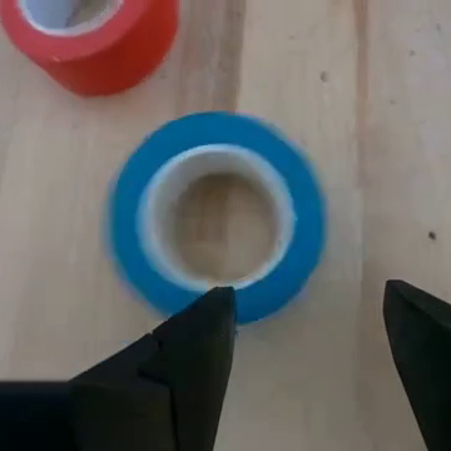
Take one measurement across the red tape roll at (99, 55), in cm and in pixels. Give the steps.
Real size: about 5.3 cm
Edge pixels: (18, 47), (168, 47)
Size in pixels = 168 - 18 = 150 px
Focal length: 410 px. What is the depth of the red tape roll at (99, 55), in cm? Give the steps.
Depth = focal length * real size / size in pixels = 410 * 5.3 / 150 = 14.5 cm
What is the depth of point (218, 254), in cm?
14.5
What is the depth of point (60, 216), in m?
0.156
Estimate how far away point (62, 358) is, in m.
0.146
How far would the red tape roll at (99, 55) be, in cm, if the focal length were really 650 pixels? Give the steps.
Depth = focal length * real size / size in pixels = 650 * 5.3 / 150 = 23.0 cm
